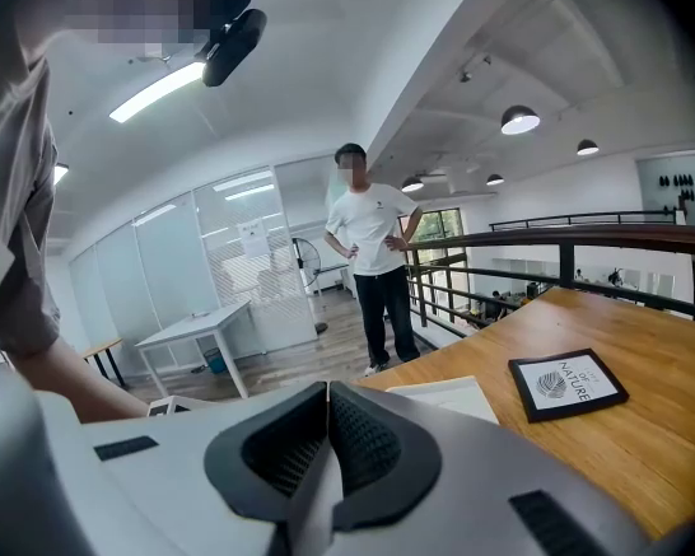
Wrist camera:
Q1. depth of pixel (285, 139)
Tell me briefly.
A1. It's 2.13 m away.

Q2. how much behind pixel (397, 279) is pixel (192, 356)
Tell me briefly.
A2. My estimate is 0.76 m.

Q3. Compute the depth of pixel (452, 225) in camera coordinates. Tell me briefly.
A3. 6.42 m or so.

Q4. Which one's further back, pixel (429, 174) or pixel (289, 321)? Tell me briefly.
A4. My answer is pixel (429, 174).

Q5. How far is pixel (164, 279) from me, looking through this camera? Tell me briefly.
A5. Approximately 1.95 m.

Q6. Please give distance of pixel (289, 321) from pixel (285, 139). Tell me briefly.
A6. It comes to 2.37 m.

